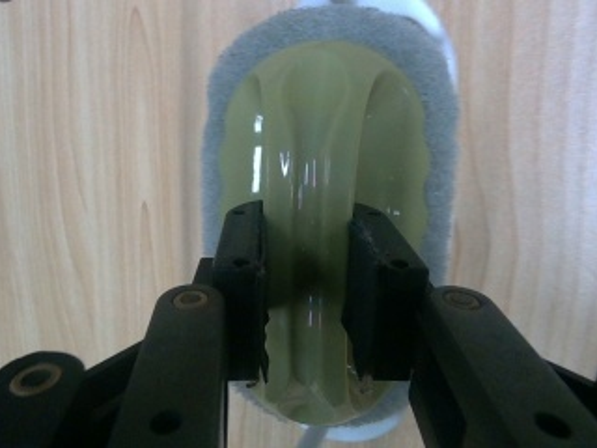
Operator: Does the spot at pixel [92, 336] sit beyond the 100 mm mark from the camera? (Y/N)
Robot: Y.
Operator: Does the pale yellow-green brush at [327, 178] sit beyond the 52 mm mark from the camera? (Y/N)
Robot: Y.
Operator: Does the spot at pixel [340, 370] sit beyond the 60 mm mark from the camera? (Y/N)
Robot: Y.
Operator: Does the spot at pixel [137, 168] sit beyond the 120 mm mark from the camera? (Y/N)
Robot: Y.
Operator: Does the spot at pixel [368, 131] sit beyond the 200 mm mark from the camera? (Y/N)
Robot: N.
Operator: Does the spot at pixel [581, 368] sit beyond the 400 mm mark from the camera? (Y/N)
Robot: N.
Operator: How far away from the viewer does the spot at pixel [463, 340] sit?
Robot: Approx. 65 mm.
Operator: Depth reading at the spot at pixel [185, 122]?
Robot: Approx. 193 mm.
